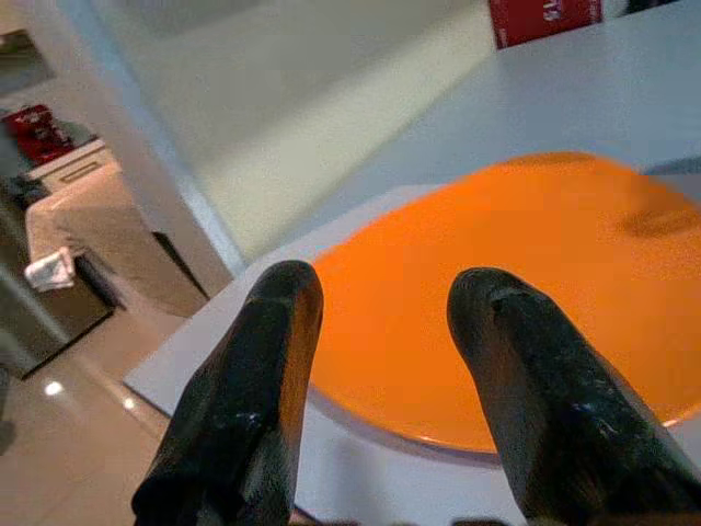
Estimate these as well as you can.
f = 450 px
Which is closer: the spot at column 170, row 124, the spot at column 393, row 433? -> spot at column 393, row 433
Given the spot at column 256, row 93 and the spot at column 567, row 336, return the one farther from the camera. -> spot at column 256, row 93
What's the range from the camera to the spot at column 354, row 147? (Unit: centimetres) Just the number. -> 50.9
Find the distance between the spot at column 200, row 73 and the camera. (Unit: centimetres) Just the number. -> 37.8
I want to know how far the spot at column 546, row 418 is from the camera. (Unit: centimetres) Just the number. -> 6.0
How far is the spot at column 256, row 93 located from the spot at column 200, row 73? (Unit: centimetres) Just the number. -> 5.7
